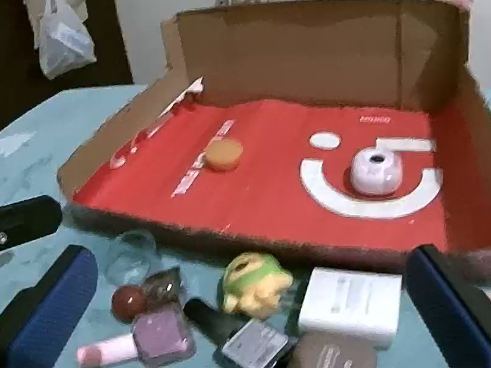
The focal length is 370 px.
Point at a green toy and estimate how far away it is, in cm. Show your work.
Pixel: (253, 282)
Opposite edges: (221, 278), (289, 292)
Size in the image = √((289 - 221)² + (292 - 278)²) = 69 px
Real size ≈ 4.4 cm
Distance from the camera = focal length · real size / size in the image = 370 · 4.4 / 69 = 23.6 cm
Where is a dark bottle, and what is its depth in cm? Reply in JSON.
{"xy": [249, 340], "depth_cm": 19.3}
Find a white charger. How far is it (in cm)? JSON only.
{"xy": [351, 307], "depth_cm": 19.8}
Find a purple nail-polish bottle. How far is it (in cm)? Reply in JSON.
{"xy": [151, 342], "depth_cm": 19.9}
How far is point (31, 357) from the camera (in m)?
0.065
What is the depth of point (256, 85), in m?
0.480
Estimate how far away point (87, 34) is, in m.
1.230
